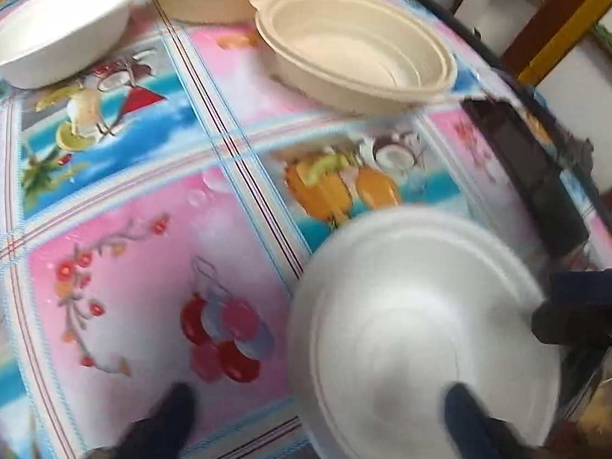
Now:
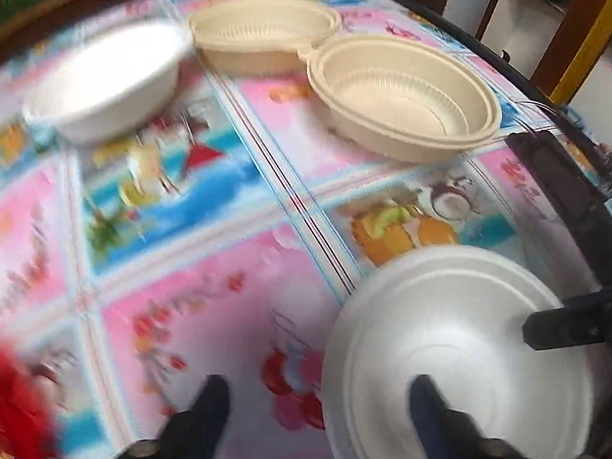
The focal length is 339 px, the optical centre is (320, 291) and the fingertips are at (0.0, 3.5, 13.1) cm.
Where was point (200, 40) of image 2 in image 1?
out of view
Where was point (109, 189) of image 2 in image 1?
[46, 134]
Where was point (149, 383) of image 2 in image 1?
[68, 331]
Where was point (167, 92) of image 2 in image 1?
[115, 37]
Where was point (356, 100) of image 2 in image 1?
[306, 49]
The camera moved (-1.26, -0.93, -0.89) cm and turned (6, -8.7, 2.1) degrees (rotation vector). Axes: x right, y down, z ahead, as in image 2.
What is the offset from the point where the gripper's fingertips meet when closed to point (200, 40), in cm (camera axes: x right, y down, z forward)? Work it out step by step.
Same point in image 1: out of view, so can't triangulate
Depth by eye ≈ 20.2 cm
Right of the camera ≈ -9.5 cm
Down from the camera ≈ -19.9 cm
From the fingertips = (right, down, depth) − fingertips = (-9.5, -19.9, 20.2) − (0.0, 3.5, 13.1) = (-9.5, -23.4, 7.1) cm
Would the fingertips close on that exact spot? no
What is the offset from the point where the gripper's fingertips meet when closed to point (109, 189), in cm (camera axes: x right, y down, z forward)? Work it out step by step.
Same point in image 1: (46, 134)
Lens distortion: too large to triangulate
Depth by eye ≈ 19.6 cm
Right of the camera ≈ -14.7 cm
Down from the camera ≈ -7.1 cm
From the fingertips = (right, down, depth) − fingertips = (-14.7, -7.1, 19.6) − (0.0, 3.5, 13.1) = (-14.7, -10.6, 6.5) cm
Would the fingertips close on that exact spot? no
